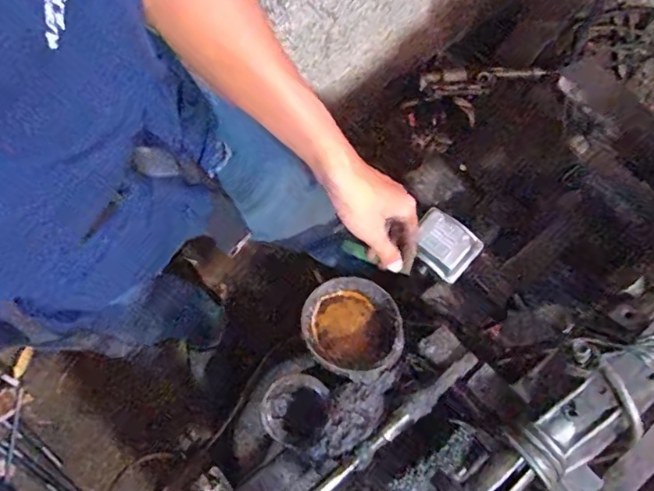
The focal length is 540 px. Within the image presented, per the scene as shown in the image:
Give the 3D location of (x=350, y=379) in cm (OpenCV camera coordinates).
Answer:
(2.7, 15.5, 62.3)

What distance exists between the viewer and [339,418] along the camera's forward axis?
0.602 m

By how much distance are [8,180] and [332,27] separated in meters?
0.945

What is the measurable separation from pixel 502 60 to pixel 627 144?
0.376 meters

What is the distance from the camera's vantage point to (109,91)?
33.3 centimetres

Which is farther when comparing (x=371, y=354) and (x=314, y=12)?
(x=314, y=12)

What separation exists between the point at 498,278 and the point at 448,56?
851 mm

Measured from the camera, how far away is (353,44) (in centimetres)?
123.6

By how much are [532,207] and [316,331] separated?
38.19 inches

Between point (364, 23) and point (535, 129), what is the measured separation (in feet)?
1.776

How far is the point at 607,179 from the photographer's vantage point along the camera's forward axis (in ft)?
4.460

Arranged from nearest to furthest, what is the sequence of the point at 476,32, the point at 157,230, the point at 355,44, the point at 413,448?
1. the point at 157,230
2. the point at 413,448
3. the point at 355,44
4. the point at 476,32

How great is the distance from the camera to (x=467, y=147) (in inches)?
57.64

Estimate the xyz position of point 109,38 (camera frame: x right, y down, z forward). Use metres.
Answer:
(-0.123, -0.117, 0.306)

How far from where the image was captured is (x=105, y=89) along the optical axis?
0.328 meters

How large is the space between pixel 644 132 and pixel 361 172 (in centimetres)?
115.3

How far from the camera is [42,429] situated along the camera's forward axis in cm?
125.3

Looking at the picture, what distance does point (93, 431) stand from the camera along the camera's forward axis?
1271mm

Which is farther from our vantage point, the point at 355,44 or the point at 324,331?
the point at 355,44

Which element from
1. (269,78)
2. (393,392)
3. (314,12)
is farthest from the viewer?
(314,12)

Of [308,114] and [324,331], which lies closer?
[308,114]

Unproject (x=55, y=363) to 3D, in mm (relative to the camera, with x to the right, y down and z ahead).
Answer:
(-666, 288, 1322)

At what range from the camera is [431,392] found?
59.7 cm
